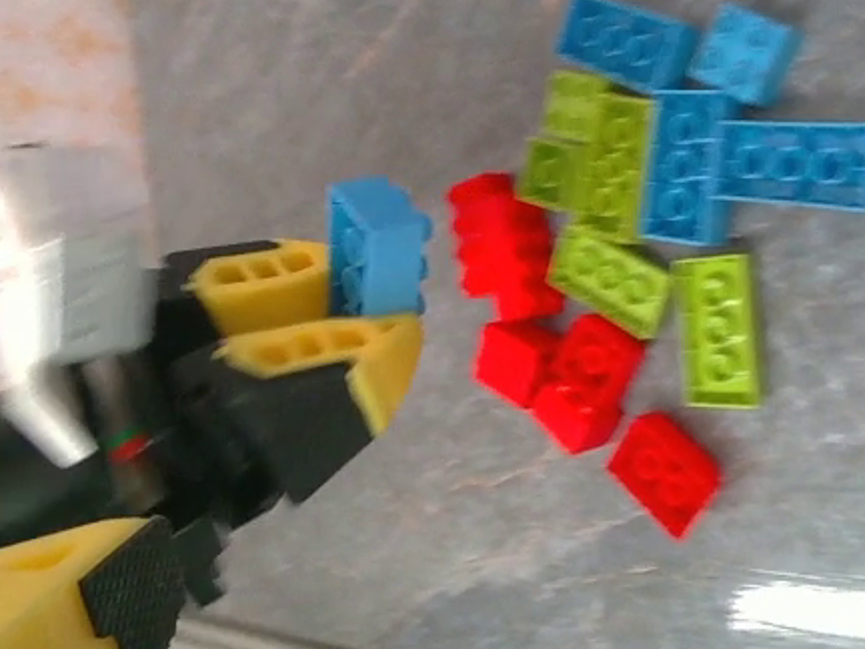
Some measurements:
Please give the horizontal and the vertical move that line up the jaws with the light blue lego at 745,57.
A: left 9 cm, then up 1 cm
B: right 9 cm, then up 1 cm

B

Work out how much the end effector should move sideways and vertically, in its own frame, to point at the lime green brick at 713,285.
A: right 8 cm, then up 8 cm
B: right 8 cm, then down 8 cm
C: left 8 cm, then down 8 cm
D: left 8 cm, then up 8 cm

B

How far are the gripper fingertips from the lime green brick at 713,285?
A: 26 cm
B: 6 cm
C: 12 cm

A

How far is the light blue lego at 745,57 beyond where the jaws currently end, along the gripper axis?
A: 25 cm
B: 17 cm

A

